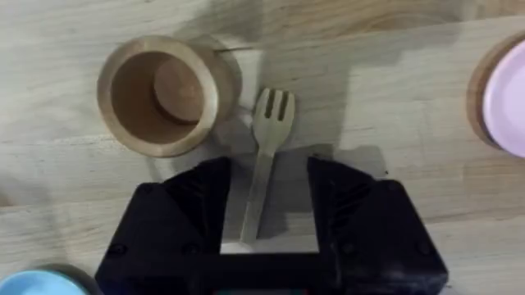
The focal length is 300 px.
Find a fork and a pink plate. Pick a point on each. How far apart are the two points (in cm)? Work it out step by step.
Fork: pixel (271, 123), depth ≈ 19.5 cm
Pink plate: pixel (507, 97), depth ≈ 19.0 cm
Offset across the image ≈ 15.0 cm
Depth offset = 19.5 − 19.0 = 0.5 cm
Total distance = √(offset across the image² + depth offset²) = √(15.0² + 0.5²) = 15.0 cm
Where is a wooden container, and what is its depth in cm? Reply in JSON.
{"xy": [160, 93], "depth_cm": 18.8}
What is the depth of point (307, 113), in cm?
20.0
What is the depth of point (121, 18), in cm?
18.7
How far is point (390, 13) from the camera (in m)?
0.18
